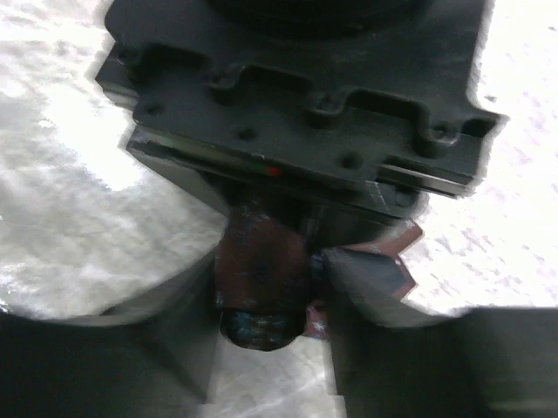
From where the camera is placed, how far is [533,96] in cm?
34.5

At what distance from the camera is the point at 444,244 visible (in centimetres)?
23.7

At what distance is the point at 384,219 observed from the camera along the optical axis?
0.07 m

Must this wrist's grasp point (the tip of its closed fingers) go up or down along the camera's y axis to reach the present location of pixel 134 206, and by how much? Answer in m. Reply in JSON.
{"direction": "up", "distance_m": 0.019}

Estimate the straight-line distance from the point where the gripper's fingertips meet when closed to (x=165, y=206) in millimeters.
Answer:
57

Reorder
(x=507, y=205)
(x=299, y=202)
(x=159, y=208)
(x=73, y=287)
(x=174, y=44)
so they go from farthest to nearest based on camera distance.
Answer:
(x=507, y=205) > (x=159, y=208) > (x=73, y=287) > (x=299, y=202) > (x=174, y=44)

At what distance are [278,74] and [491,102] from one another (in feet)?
1.04

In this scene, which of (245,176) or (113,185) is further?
(113,185)

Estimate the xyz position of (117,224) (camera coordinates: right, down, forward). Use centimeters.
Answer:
(-7.5, 0.8, 15.2)

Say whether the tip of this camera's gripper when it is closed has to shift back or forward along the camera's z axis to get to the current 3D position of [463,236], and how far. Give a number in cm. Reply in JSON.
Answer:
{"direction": "forward", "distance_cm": 9.8}

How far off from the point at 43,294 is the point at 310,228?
113 mm

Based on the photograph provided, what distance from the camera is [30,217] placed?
5.46 inches

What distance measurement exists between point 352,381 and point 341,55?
6.2cm

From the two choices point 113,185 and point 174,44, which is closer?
point 174,44

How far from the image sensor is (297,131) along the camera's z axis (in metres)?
0.07

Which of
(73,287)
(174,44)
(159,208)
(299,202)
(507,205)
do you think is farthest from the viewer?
(507,205)

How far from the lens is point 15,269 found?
0.434ft

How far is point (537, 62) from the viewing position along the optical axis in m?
0.37

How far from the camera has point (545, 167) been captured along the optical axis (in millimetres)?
321

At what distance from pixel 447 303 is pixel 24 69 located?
0.874 feet

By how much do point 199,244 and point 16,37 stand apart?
0.408 feet

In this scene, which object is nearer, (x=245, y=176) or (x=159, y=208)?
(x=245, y=176)

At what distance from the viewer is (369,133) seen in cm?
6.4

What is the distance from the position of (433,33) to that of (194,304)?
0.263 feet

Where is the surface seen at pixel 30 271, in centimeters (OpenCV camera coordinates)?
(-10.1, 2.5, 13.4)

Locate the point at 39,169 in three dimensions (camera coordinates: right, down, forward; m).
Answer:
(-0.105, -0.016, 0.144)

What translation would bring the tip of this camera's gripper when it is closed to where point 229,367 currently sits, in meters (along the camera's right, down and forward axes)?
(-0.020, 0.055, 0.008)
